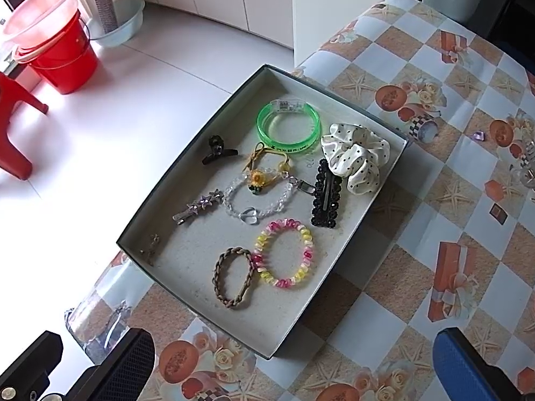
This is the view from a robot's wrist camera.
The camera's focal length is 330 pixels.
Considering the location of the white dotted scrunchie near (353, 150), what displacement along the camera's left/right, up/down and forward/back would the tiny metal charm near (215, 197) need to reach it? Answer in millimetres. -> 149 right, then 43 up, then 40 back
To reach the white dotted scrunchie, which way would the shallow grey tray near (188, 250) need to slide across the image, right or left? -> right
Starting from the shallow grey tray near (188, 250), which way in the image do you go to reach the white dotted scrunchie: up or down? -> up
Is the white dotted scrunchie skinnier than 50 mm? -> no
